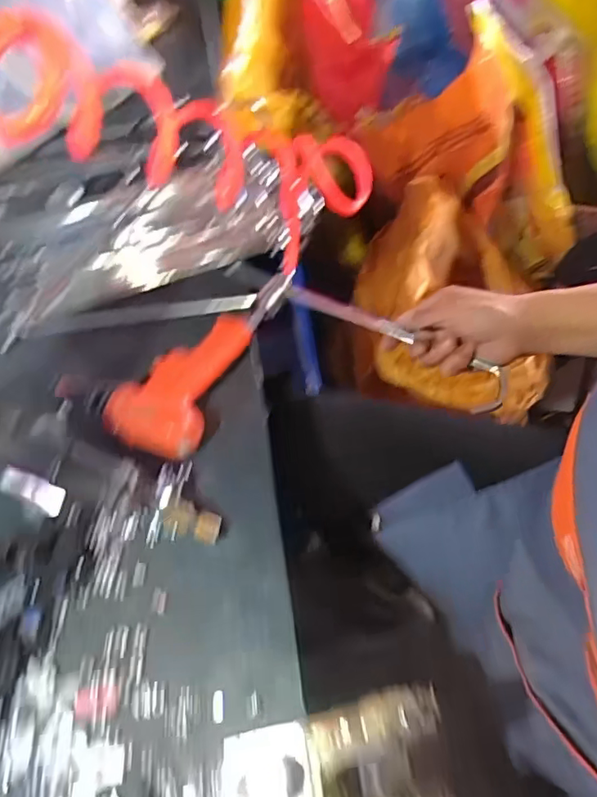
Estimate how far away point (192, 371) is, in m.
0.502
